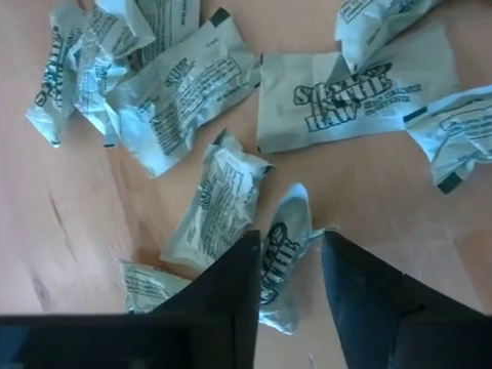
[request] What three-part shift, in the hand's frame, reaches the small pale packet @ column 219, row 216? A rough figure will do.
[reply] Approximately 25 mm to the left, 6 mm up and 10 mm forward.
